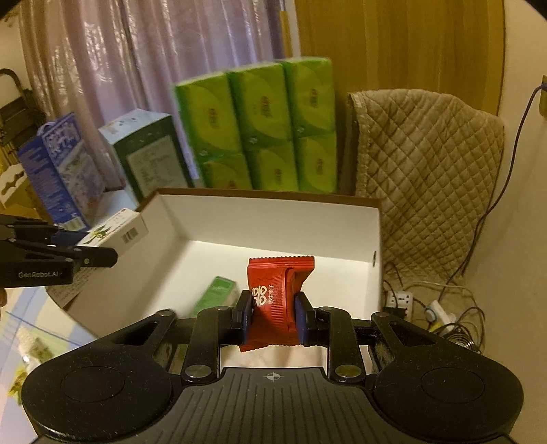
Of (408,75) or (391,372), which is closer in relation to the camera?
(391,372)

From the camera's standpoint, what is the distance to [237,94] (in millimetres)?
334

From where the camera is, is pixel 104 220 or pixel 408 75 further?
pixel 104 220

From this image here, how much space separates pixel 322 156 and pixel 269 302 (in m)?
0.37

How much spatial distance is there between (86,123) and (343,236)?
181.8cm

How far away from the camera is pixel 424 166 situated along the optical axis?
471 mm

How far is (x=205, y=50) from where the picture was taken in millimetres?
1052

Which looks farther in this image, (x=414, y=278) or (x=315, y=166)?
(x=414, y=278)

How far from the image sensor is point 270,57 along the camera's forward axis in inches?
39.94

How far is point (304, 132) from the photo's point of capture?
0.40 meters

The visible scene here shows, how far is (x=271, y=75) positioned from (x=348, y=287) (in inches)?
12.89

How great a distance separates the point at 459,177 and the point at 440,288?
1.154 ft

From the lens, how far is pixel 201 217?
397 millimetres

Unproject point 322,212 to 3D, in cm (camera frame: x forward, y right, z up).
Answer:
(32.3, 6.3, 3.0)

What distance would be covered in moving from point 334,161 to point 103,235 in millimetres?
397

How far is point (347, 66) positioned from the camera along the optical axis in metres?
0.41

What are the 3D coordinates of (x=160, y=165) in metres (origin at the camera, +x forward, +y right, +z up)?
(0.450, -0.218, 0.137)

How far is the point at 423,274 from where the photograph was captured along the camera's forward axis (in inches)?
26.47

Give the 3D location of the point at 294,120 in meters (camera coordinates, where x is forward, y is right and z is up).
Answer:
(0.384, 0.035, 0.188)

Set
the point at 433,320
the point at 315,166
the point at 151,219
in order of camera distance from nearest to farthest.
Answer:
the point at 151,219
the point at 315,166
the point at 433,320

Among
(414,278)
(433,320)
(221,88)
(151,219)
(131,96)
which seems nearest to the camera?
(221,88)

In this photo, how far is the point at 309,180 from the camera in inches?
18.41

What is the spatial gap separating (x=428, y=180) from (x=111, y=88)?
1659 mm
